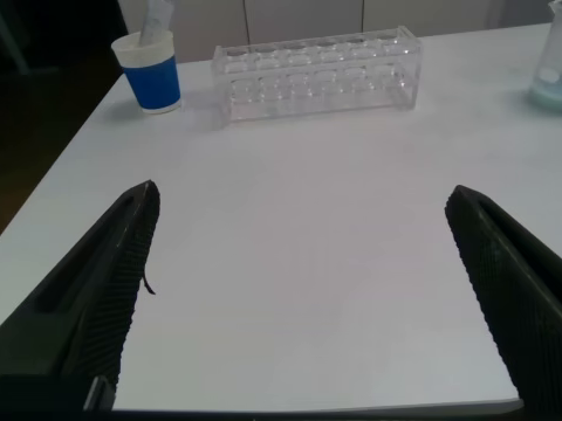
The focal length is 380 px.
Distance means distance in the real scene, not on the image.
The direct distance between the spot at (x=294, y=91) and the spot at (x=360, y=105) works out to 8.4 centimetres.
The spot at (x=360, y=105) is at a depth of 47.0 centimetres.
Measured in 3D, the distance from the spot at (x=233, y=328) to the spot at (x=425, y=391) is 12.3 centimetres.
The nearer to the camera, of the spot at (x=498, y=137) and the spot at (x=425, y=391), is the spot at (x=425, y=391).
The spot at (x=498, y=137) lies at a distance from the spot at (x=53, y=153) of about 219.2 centimetres.
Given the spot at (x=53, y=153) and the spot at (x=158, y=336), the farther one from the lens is the spot at (x=53, y=153).
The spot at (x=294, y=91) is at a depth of 45.3 centimetres.
